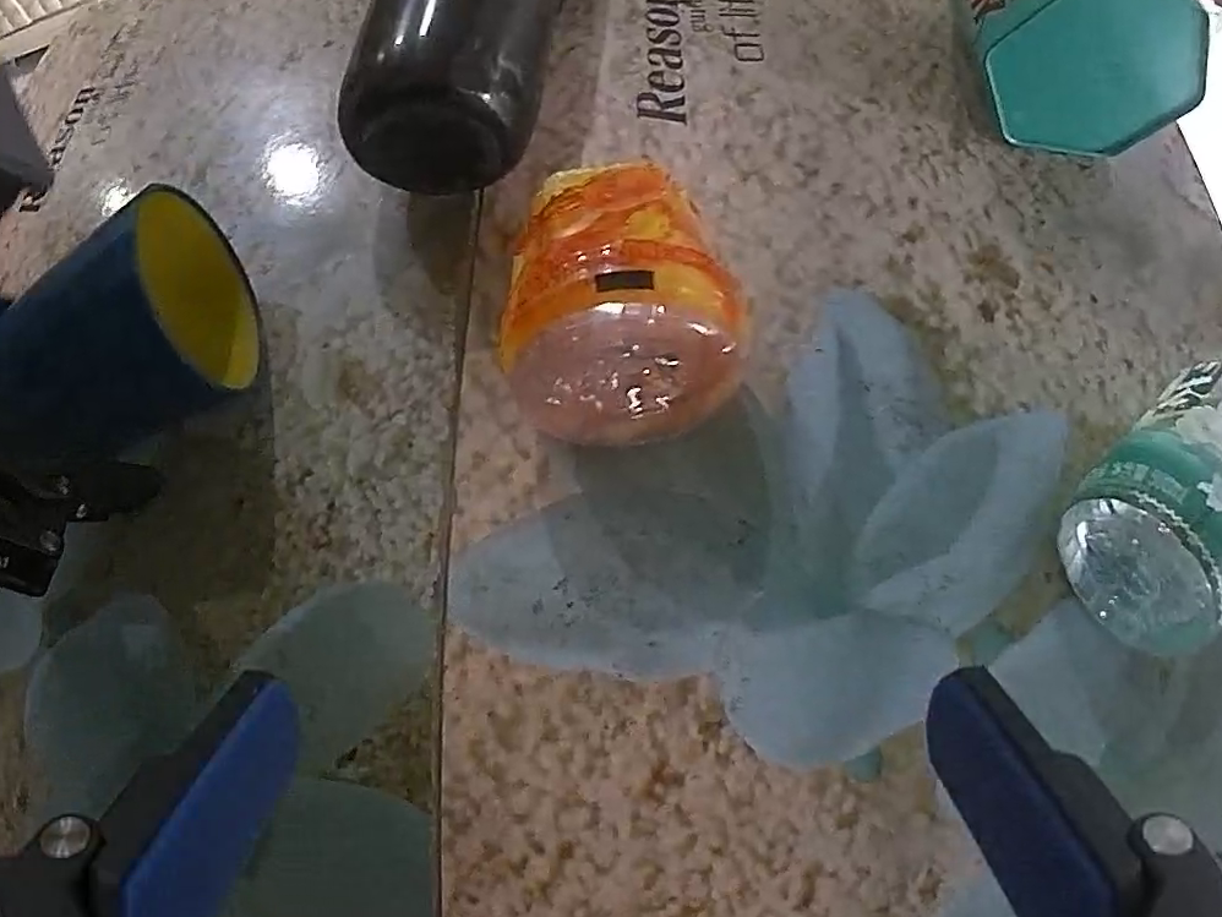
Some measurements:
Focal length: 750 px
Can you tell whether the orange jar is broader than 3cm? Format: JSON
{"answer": true}
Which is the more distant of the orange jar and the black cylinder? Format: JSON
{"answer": "black cylinder"}
